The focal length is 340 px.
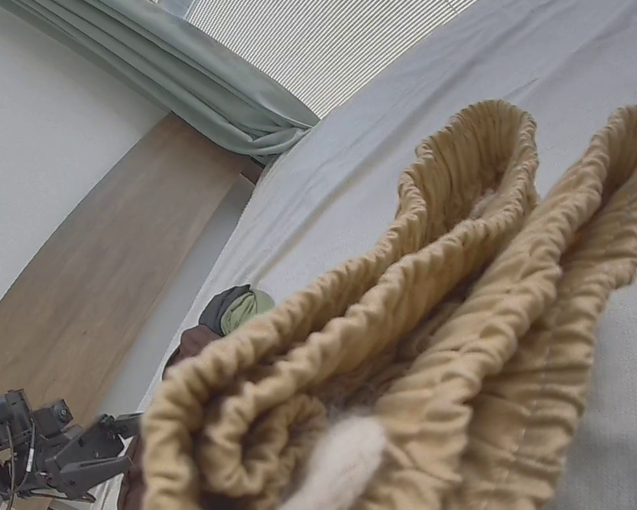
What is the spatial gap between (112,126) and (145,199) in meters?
0.369

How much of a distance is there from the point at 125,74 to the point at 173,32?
0.894ft

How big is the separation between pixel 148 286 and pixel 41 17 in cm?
128.3

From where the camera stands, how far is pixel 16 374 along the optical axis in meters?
0.624

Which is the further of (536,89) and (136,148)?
(136,148)

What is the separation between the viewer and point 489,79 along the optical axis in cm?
46.2

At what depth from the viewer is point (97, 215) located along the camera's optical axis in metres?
0.937

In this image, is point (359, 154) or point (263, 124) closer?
point (359, 154)

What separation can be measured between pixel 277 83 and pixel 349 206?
3.019 ft

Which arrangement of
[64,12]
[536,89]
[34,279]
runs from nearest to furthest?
[536,89], [34,279], [64,12]

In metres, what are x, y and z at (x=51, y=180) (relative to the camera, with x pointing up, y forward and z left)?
(0.273, 0.895, 0.868)

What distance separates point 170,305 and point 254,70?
91.1cm

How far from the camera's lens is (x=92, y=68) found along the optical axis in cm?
113.9

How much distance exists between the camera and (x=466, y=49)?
0.608m

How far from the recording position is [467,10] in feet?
2.628

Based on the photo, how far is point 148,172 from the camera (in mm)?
1111

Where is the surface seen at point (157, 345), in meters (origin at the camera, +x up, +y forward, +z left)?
(-0.267, 0.912, 0.481)

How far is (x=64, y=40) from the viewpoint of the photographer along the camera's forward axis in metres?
1.066

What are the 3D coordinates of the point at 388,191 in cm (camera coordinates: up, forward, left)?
(9.1, 48.6, -10.2)

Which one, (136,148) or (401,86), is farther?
(136,148)

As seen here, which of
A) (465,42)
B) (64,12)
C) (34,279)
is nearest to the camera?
(465,42)

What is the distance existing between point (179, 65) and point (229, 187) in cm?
51.2

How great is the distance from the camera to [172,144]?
1.216 meters
